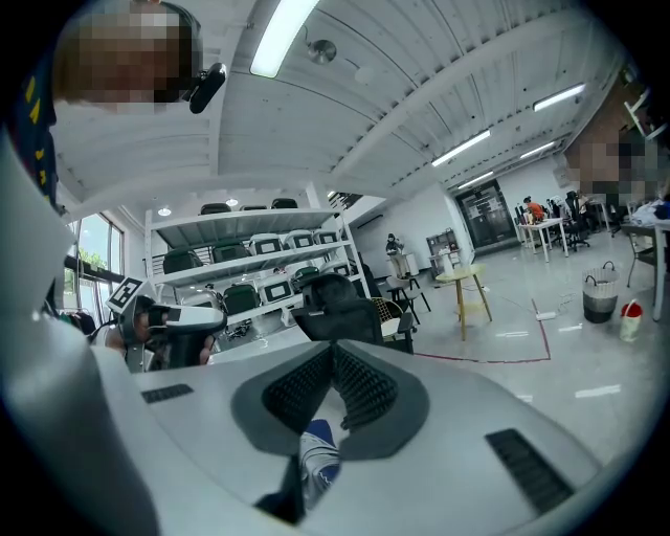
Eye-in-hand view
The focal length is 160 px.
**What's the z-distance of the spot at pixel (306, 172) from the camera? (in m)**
around 2.491 m

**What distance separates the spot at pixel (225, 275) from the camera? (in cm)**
around 157.3 cm

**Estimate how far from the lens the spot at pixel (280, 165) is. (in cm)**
around 221.5 cm

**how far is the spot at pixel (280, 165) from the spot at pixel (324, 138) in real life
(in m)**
around 0.811 m

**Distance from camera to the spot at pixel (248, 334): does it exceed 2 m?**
yes

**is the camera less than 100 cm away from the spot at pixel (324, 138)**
no

